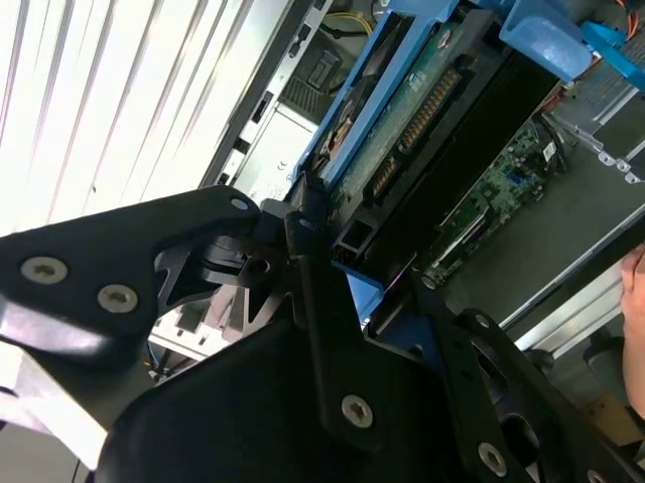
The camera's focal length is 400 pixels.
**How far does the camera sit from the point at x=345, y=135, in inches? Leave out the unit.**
6.5

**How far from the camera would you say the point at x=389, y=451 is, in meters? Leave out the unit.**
0.065

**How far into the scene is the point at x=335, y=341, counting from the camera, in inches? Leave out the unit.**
3.0

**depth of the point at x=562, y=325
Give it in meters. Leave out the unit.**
0.648

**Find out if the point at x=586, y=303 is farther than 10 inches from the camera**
Yes

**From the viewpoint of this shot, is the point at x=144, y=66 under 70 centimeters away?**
Yes

